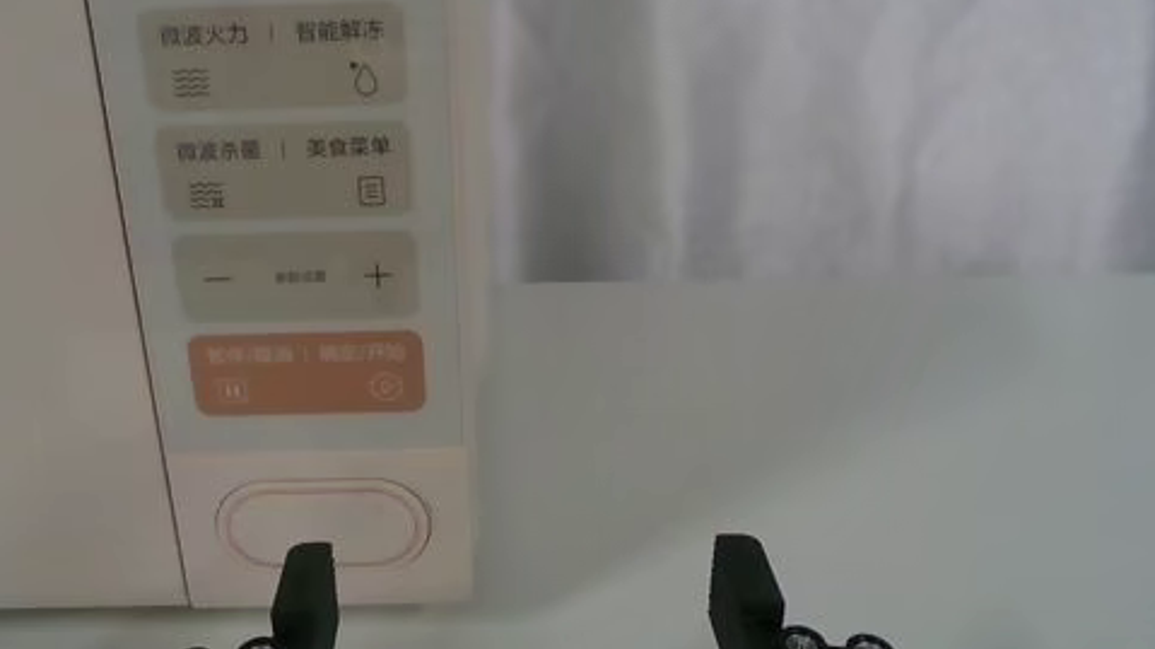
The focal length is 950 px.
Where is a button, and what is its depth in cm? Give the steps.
Location: (329, 522)
Endpoints: (218, 523), (430, 523)
Size in the image = 430 − 218 = 212 px
Actual size ≈ 5.7 cm
Depth = focal length × actual size ÷ size in the image = 950 × 5.7 ÷ 212 = 25.5 cm
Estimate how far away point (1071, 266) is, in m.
0.58
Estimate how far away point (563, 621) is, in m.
0.28
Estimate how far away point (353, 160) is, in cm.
21.9
